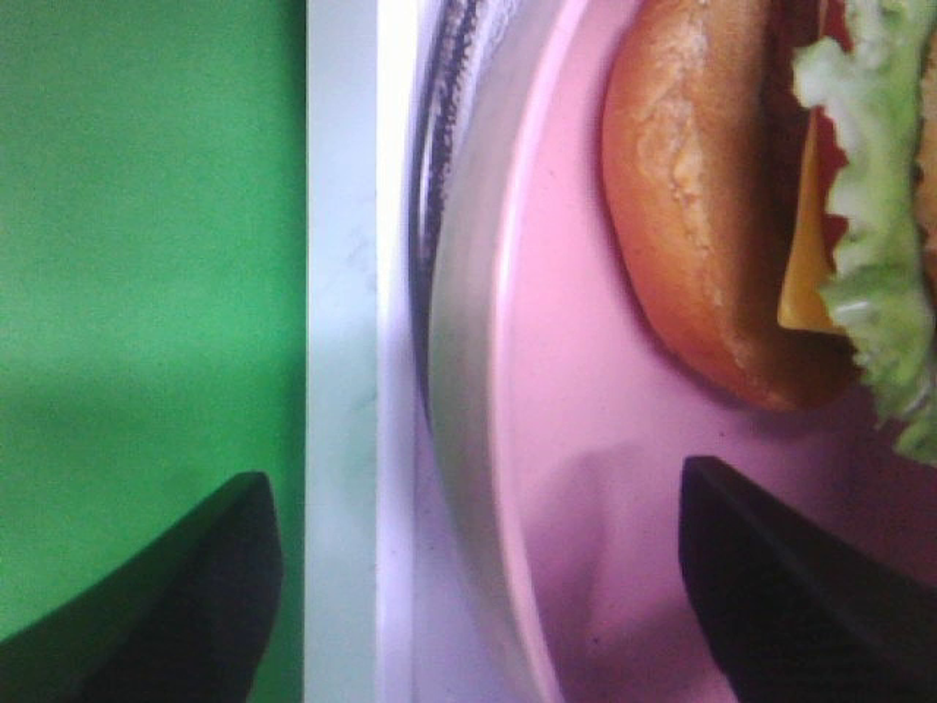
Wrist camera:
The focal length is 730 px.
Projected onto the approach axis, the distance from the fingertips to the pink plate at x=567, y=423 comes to 3.1 cm.
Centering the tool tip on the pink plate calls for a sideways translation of 2.1 cm right.
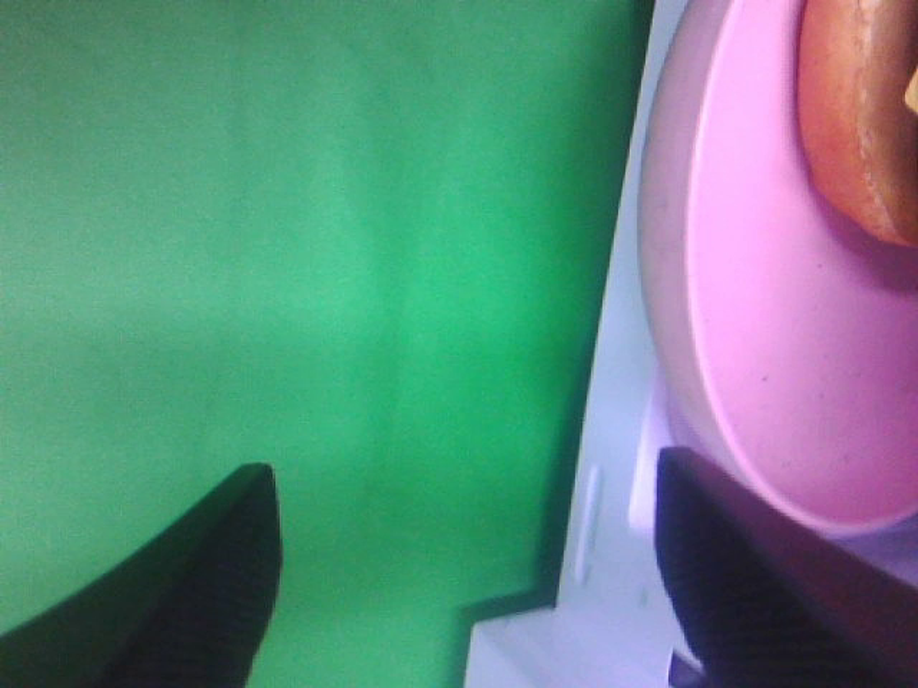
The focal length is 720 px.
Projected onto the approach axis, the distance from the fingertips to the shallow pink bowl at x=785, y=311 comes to 11.3 cm.
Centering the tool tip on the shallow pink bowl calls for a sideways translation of 10.6 cm right.
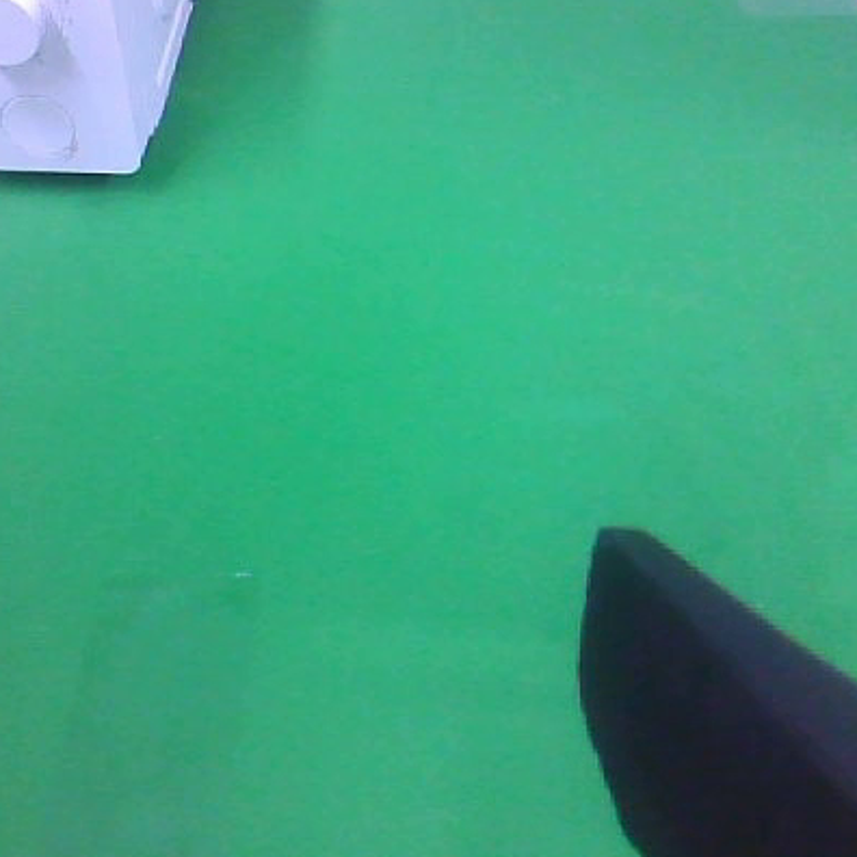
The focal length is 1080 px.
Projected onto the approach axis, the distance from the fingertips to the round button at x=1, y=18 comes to 36.7 cm.
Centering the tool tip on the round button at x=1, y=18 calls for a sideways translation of 11.2 cm left.
